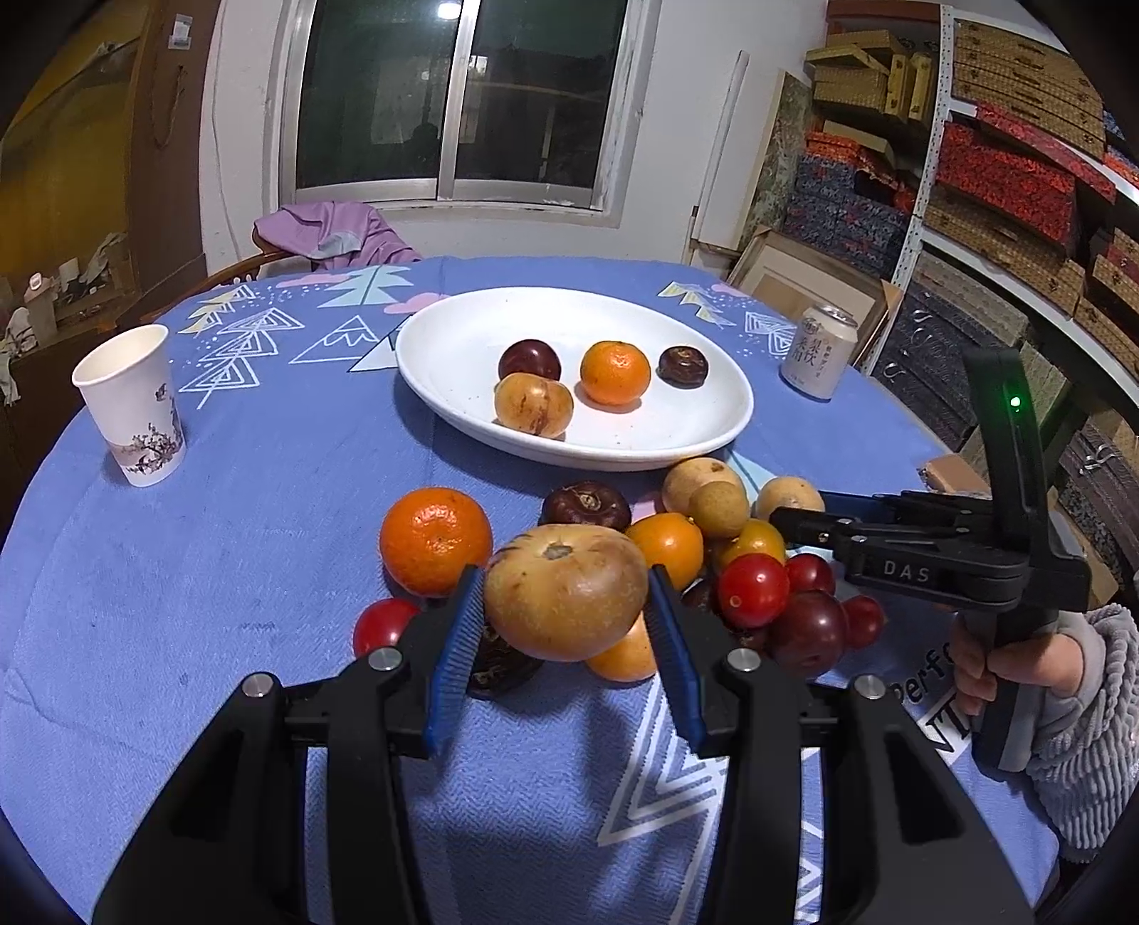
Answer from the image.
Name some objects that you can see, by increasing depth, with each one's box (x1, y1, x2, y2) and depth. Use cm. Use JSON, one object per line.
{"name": "red cherry tomato", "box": [352, 598, 419, 658], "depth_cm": 13.7}
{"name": "red cherry tomato", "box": [717, 554, 790, 629], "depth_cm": 15.3}
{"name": "red cherry tomato", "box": [842, 595, 886, 650], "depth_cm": 16.8}
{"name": "red cherry tomato", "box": [785, 553, 836, 596], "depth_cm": 18.5}
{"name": "dark brown dried fruit", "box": [539, 480, 631, 532], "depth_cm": 20.8}
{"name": "dark brown dried fruit", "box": [498, 339, 562, 380], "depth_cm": 26.7}
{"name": "white oval plate", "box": [395, 287, 754, 472], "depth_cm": 31.5}
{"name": "dark brown dried fruit", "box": [657, 346, 708, 388], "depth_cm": 32.9}
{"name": "silver drink can", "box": [780, 305, 858, 401], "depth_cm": 35.8}
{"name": "purple cloth", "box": [255, 202, 422, 270], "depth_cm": 84.1}

